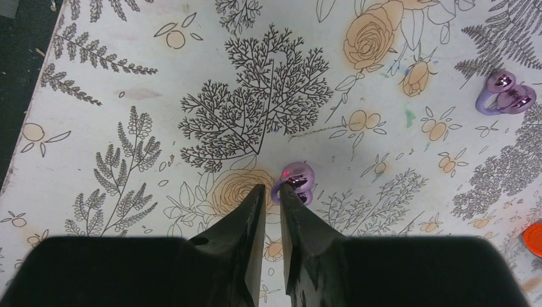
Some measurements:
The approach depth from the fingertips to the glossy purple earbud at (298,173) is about 14mm.
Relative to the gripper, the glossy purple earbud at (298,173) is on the right.
